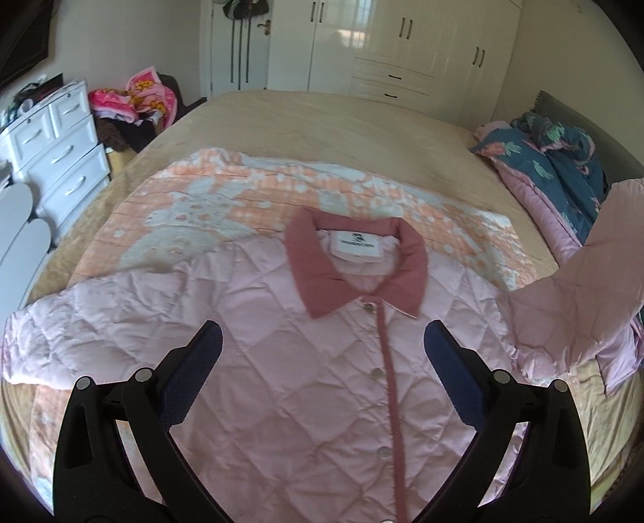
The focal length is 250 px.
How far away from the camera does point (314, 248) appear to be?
363mm

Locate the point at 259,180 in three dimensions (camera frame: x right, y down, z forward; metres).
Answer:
(-0.136, -0.165, 0.512)

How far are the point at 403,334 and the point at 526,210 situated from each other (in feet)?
2.71

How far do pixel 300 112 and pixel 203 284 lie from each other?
2.952 ft

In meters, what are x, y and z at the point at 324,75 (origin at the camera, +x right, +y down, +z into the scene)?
(0.028, -1.681, 1.868)

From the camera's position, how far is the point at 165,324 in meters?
0.26

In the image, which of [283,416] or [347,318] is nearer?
[283,416]

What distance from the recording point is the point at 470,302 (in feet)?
1.14

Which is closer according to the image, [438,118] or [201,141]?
[201,141]

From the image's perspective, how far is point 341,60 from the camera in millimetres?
1743

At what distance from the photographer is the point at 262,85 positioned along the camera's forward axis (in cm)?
231.7

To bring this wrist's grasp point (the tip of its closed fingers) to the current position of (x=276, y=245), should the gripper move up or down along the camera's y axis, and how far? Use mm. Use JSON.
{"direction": "up", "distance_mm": 51}

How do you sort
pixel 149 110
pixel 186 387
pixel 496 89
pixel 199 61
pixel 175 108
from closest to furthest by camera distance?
pixel 186 387 < pixel 149 110 < pixel 175 108 < pixel 496 89 < pixel 199 61

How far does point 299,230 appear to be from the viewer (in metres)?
0.38

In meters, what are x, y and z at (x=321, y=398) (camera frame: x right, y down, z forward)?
(0.000, 0.157, 0.243)

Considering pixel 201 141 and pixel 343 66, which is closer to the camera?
pixel 201 141

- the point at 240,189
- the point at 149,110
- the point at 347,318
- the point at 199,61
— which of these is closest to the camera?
the point at 347,318

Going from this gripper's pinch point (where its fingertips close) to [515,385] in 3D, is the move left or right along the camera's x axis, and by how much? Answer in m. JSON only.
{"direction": "right", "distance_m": 0.062}

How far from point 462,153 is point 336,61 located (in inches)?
63.52

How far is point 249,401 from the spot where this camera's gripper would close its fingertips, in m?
0.17

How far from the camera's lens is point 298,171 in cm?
54.1

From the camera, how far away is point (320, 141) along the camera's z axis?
72.4 cm

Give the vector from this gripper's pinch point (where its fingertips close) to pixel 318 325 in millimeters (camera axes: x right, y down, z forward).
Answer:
(-4, 53, 174)

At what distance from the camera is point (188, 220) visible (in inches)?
16.40

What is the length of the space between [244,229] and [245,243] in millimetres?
67

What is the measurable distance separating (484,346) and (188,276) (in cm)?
44.3

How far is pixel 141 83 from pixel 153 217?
5.886 ft
